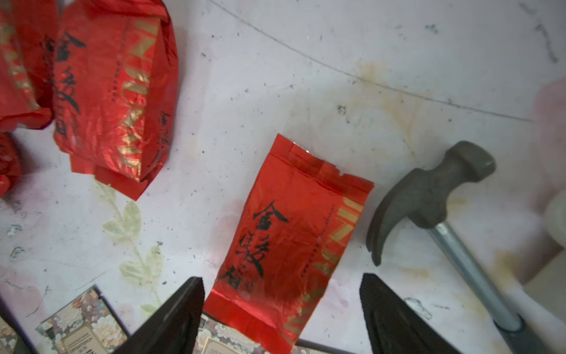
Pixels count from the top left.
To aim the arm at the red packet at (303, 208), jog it 1.1 centimetres to the right and 3.2 centimetres up.
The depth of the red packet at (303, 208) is 9.4 centimetres.
